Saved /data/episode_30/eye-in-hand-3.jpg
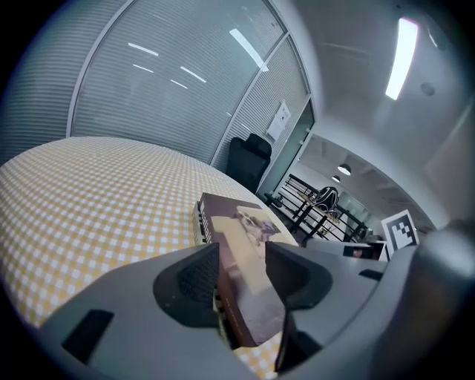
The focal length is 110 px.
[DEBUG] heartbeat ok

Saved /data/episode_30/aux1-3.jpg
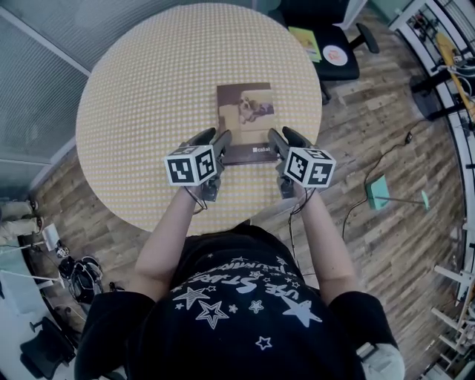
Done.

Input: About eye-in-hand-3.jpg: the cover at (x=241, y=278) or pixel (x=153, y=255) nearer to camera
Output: The cover at (x=241, y=278)
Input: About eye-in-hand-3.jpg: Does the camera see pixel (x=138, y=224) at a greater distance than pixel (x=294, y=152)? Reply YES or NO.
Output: NO
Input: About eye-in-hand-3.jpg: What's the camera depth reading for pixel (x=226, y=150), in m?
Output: Roughly 1.064 m
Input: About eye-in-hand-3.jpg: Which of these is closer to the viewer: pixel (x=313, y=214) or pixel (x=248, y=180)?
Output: Pixel (x=248, y=180)
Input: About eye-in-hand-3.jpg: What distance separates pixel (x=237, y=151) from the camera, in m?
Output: Roughly 1.037 m
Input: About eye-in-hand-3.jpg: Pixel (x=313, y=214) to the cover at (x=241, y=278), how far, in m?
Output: Roughly 2.910 m
